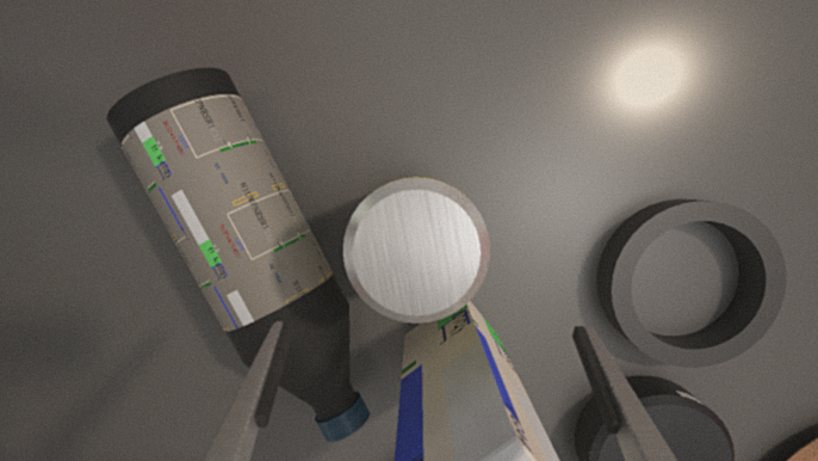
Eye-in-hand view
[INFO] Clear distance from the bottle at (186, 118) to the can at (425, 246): 3 cm
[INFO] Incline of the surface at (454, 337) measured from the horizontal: 90°
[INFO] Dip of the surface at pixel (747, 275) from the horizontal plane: 90°
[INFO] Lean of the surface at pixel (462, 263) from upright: 90°
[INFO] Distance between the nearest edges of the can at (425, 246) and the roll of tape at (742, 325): 9 cm
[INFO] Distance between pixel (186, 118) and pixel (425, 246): 14 cm
